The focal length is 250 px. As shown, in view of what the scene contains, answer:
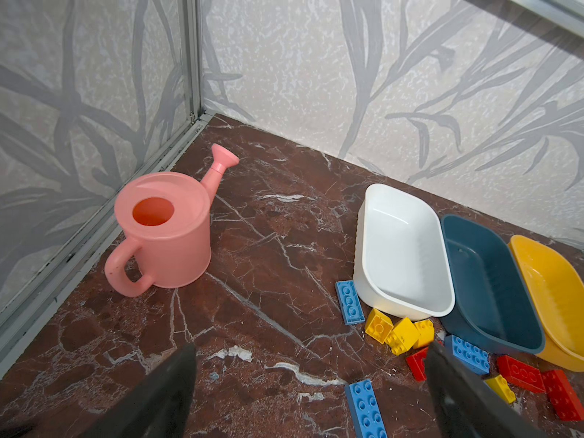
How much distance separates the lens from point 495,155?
566 mm

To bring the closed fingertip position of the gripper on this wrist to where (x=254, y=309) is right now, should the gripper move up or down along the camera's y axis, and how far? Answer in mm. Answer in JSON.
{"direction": "down", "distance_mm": 73}

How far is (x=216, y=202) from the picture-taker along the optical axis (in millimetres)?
459

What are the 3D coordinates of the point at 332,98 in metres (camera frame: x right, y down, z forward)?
(0.096, -0.263, 0.562)

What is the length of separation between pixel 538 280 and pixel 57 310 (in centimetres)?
89.3

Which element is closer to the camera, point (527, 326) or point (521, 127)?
point (527, 326)

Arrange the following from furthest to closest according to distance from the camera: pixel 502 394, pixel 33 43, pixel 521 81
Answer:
pixel 521 81
pixel 502 394
pixel 33 43

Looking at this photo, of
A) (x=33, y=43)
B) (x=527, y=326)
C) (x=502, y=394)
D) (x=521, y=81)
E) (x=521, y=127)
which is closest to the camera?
(x=33, y=43)

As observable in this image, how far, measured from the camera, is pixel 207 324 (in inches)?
13.28

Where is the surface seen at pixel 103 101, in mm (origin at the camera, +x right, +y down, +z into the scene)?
(-285, -168, 393)

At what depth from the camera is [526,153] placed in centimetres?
54.8

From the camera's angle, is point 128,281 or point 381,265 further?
point 381,265

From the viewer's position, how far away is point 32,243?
0.352 meters

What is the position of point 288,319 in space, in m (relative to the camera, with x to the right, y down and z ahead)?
(-0.003, 0.139, 0.365)

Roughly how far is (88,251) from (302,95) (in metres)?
0.490

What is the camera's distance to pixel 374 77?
514 millimetres

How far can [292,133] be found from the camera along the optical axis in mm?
643

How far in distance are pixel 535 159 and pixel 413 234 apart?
1.201ft

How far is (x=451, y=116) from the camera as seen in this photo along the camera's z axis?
53.2 centimetres

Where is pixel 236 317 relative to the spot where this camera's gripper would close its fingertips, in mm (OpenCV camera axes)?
(-84, 78, 255)

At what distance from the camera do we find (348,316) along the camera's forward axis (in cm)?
37.9

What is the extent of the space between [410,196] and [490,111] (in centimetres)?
25.4

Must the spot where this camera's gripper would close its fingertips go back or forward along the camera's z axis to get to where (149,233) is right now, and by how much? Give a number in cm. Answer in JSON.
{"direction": "forward", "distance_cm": 16.9}

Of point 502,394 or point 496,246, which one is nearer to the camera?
point 502,394

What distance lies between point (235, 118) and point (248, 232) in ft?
1.134

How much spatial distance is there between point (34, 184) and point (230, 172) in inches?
10.66

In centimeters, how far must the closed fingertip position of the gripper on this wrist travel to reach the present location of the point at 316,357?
28.2
